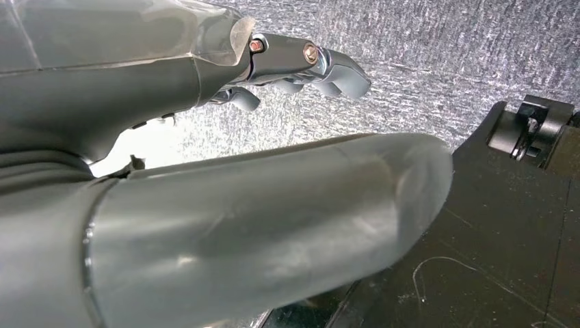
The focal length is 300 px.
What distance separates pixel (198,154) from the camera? approx. 1.062 metres
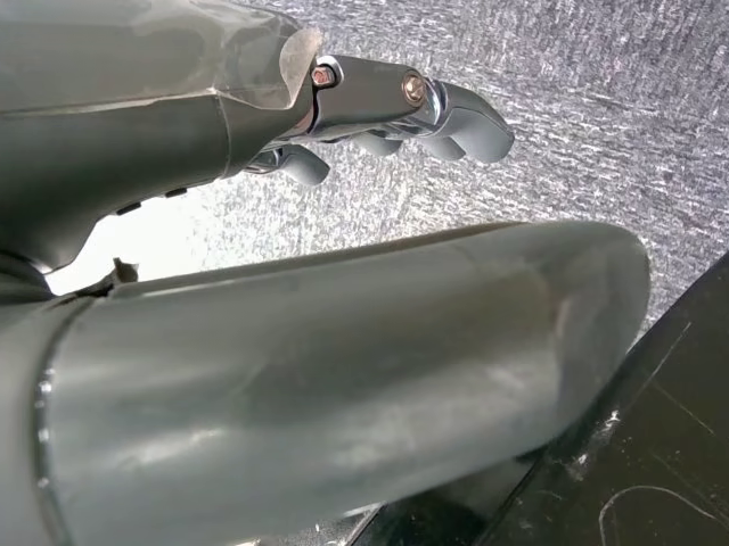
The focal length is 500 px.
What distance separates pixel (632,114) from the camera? approx. 0.551 metres
